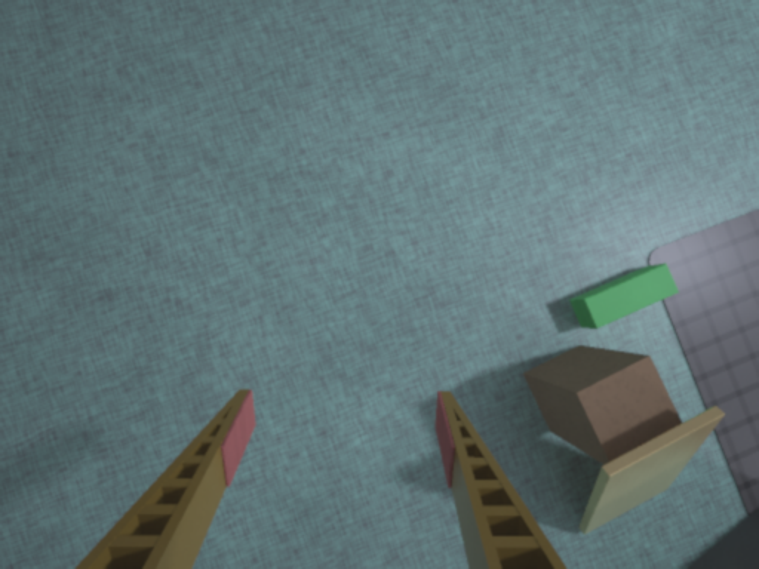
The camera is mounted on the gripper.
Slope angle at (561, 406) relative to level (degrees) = 90
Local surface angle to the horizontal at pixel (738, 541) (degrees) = 90
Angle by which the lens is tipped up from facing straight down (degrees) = 5
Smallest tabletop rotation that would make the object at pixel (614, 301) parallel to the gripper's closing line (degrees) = 23
